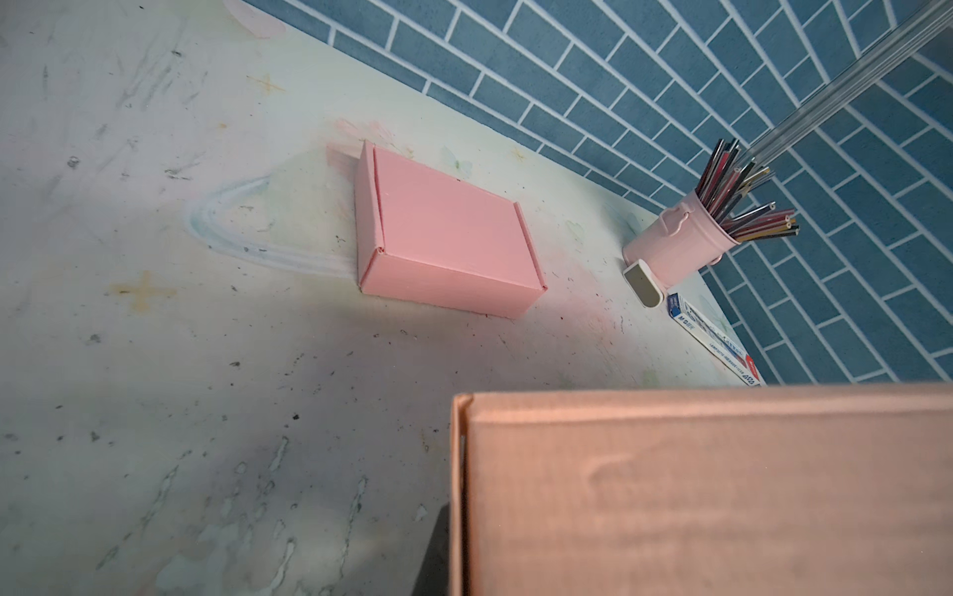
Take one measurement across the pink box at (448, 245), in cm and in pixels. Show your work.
Actual size ≈ 10.8 cm
Edge pixels: (438, 305), (460, 181)
Apparent size = √((460 - 438)² + (305 - 181)²) = 126 px
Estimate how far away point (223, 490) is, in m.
0.154
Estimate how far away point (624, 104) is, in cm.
54.3
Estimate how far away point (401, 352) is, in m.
0.236
